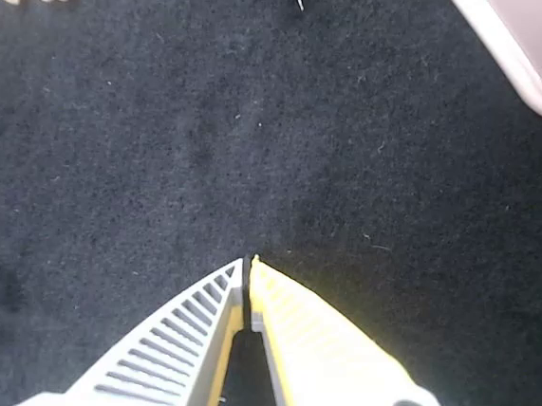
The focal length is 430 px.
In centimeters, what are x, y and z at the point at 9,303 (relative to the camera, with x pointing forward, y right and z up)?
(13.6, -8.2, -3.2)

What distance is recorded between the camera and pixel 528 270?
0.14 meters

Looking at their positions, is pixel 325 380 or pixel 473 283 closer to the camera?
pixel 325 380

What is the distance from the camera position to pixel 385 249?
0.452 ft

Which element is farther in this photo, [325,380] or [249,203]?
[249,203]

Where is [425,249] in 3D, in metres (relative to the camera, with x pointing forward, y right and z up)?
(0.138, 0.049, -0.015)

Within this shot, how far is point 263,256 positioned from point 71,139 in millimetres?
73

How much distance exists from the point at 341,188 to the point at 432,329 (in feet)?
0.17

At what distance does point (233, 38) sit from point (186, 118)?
0.101 ft

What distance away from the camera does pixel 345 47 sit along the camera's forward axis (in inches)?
5.64

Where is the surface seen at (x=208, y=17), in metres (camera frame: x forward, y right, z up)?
(0.144, -0.021, 0.061)

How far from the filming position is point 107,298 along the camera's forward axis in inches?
5.36

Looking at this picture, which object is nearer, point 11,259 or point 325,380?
point 325,380

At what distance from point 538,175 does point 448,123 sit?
33mm

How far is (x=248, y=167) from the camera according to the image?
140 millimetres

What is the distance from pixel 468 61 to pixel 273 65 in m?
0.06

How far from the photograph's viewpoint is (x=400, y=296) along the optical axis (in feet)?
0.45

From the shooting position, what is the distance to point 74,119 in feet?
0.46

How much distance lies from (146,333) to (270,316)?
0.03 meters

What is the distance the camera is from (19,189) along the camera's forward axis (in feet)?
0.46

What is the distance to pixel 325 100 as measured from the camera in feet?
0.47
